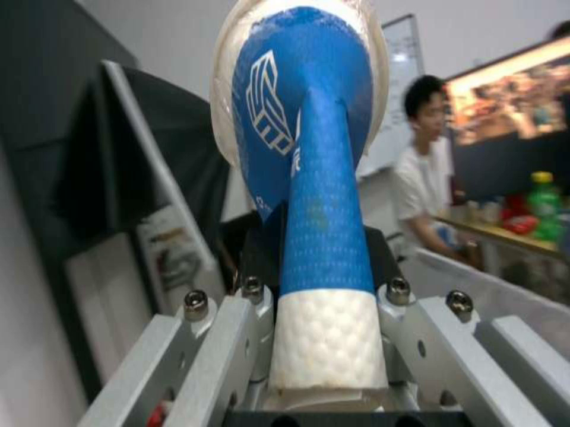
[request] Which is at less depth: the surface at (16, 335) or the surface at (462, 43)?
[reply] surface at (16, 335)
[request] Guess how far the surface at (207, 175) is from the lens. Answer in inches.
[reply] 45.8
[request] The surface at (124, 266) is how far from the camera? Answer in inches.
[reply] 40.2
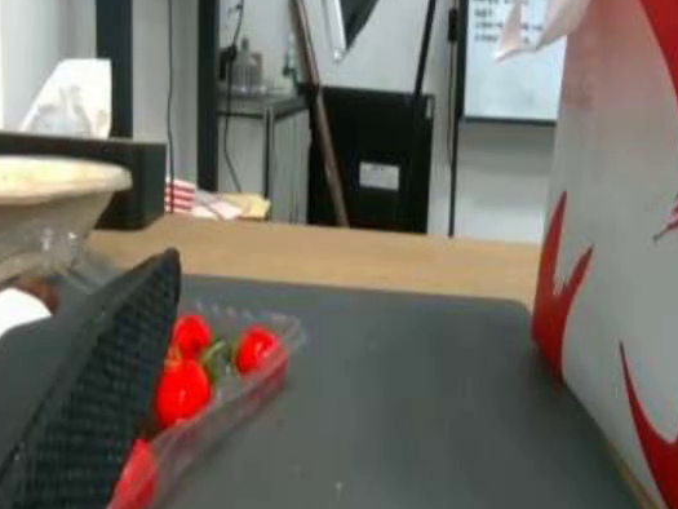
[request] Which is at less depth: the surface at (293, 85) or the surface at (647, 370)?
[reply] surface at (647, 370)
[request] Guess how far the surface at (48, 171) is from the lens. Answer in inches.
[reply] 24.0
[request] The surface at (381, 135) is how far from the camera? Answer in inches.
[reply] 106.9
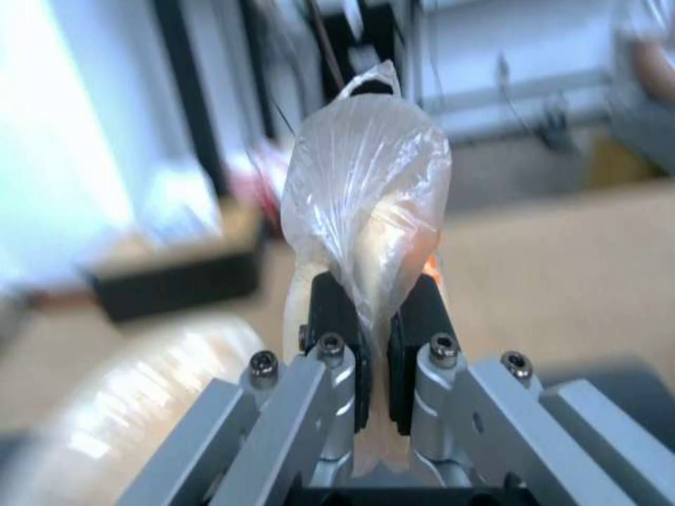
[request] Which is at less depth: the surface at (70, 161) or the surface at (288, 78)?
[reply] surface at (70, 161)
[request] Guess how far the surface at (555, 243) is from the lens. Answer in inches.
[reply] 18.0
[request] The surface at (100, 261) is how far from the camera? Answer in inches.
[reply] 17.4
